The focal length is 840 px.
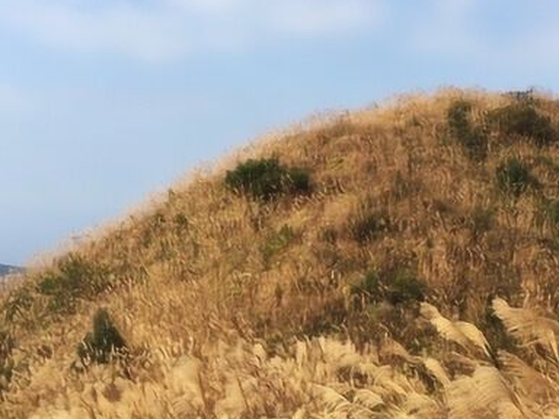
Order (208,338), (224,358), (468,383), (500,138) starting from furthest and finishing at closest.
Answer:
(500,138), (208,338), (224,358), (468,383)

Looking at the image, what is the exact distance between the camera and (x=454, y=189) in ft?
41.9

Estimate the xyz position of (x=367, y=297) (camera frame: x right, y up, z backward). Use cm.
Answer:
(96, -96, -920)

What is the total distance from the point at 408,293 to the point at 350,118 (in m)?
9.49

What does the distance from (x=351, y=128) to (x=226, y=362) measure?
35.4ft

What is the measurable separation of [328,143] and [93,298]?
19.0 ft

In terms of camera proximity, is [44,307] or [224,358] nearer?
[224,358]

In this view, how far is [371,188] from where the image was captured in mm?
12752

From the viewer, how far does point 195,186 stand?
16.0 m

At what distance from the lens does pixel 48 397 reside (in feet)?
27.0

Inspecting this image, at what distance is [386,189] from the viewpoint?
1254 cm

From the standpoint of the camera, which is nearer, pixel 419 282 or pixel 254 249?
pixel 419 282

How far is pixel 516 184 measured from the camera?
1309 centimetres

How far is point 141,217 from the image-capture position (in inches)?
622

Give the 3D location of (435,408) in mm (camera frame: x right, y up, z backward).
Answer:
(813, -1033, -4360)

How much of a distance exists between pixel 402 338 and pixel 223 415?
3454mm

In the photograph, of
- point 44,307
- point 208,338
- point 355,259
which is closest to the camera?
point 208,338

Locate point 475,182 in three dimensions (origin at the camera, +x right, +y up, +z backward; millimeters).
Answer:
(3084, 424, -13138)

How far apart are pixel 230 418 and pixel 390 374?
1.12 metres

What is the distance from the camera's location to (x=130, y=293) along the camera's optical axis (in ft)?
37.8

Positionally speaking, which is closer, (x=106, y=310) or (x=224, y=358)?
(x=224, y=358)

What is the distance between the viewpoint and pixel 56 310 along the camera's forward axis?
12630 mm

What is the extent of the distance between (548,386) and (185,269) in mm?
7915
